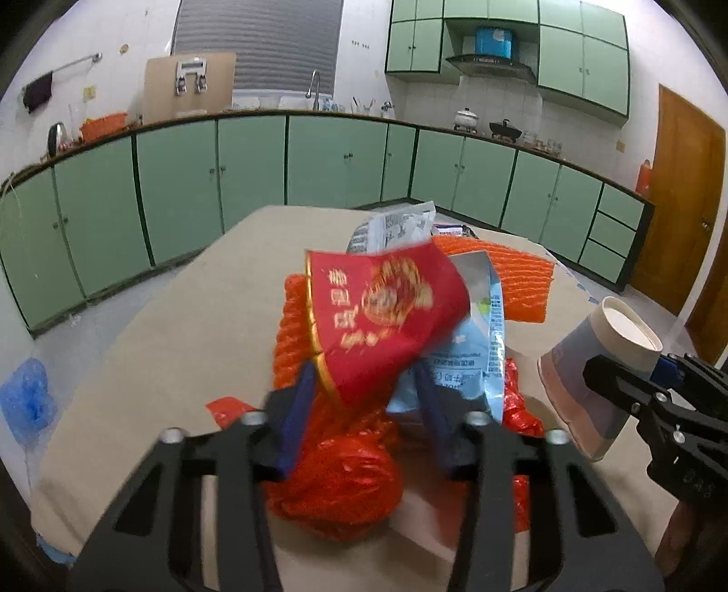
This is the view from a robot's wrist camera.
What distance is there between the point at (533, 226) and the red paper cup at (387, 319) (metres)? 2.26 metres
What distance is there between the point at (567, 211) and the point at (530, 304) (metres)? 2.12 metres
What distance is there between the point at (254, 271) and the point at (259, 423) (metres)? 0.26 metres
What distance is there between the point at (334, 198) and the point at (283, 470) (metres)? 2.00 metres
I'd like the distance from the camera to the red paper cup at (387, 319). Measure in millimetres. 134 millimetres
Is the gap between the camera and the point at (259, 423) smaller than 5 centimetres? No
